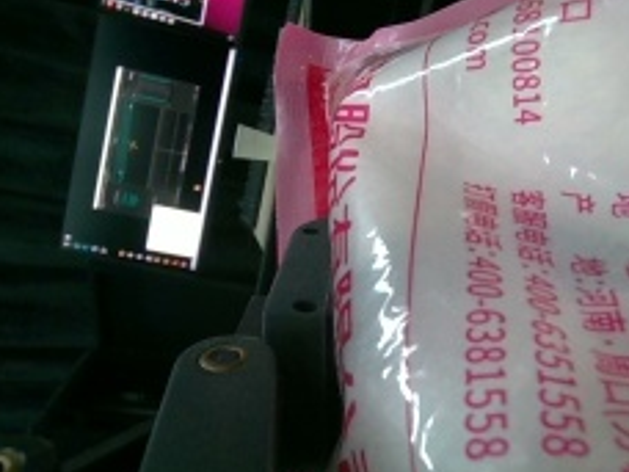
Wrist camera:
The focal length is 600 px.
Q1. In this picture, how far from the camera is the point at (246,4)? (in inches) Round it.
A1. Roughly 62 inches from the viewpoint.

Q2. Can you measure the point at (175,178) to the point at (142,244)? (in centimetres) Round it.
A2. My estimate is 19 centimetres.

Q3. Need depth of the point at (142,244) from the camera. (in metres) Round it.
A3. I'd say 1.61 metres.

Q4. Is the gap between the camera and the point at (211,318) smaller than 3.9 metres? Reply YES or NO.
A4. YES

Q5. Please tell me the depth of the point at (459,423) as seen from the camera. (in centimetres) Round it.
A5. It's roughly 7 centimetres from the lens.

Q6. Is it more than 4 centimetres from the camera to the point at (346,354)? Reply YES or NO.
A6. YES

